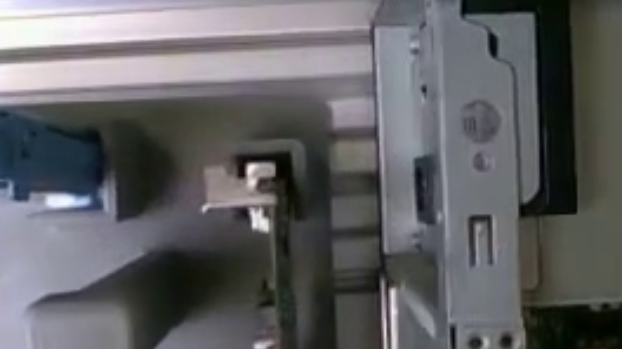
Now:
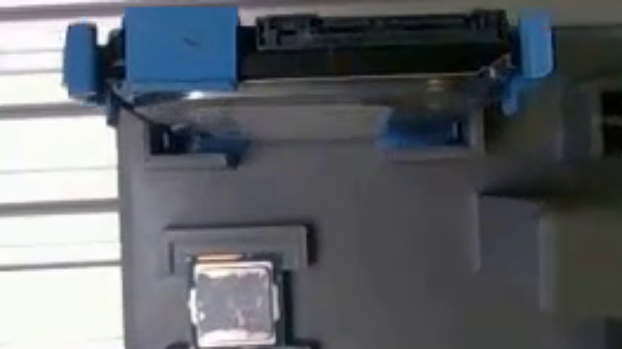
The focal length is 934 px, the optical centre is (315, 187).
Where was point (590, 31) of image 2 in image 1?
[266, 87]
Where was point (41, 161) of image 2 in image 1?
out of view
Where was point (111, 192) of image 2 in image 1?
out of view
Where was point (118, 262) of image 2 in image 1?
out of view
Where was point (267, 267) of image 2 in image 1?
out of view
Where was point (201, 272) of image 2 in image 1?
out of view
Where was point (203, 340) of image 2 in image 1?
out of view
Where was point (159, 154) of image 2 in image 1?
out of view
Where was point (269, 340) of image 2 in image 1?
out of view
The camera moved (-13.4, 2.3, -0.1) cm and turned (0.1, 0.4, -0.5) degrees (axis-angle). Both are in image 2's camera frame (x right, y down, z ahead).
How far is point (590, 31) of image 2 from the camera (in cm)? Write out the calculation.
In image 1: (266, 87)
Lens distortion: small
Without the rotation = (266, 87) rotated by (-0.1, -0.4, 0.5) degrees = (260, 88)
Parallax in x = 260 − 590 = -330 px
Pixels from centre = 260 − 315 = -55 px
Depth = (focal length × move right − pixels from centre × move ahead) / parallax = (934 × (-13.4) − (-55) × (-0.1)) / (-330) = (-12515.6 − 5.5) / (-330) = -12521.1 / (-330) = 37.9 cm
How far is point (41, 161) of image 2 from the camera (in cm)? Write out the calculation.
In image 1: out of view, so can't triangulate
Depth by eye ≈ 37.7 cm
